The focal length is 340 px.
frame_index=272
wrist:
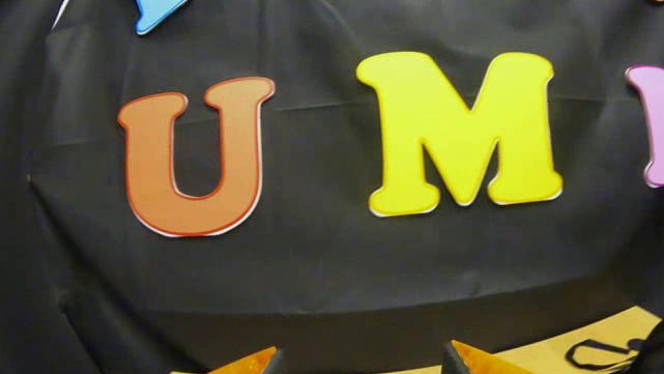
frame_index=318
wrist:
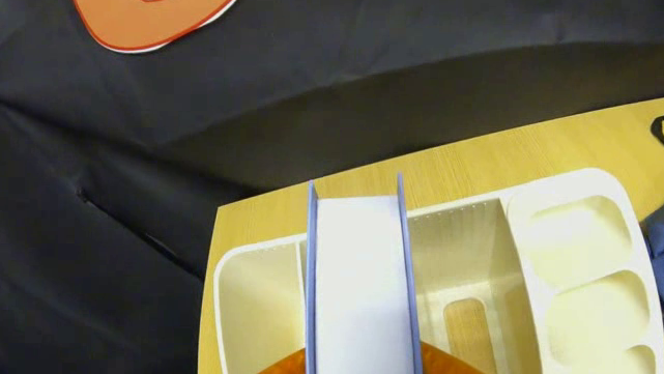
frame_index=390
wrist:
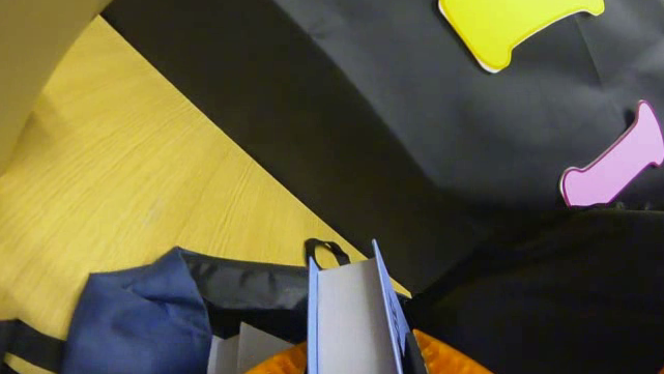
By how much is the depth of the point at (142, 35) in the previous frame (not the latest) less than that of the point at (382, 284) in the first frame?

17.6 cm

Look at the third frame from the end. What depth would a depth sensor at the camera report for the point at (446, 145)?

49.8 cm

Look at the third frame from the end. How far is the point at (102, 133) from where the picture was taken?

51.7 cm

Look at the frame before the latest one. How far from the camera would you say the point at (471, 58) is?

38.5 cm

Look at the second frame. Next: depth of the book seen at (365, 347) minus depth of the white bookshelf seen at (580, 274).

-6.9 cm

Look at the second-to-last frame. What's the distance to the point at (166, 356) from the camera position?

65.4 cm

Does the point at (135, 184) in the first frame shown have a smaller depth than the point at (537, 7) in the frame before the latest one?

No

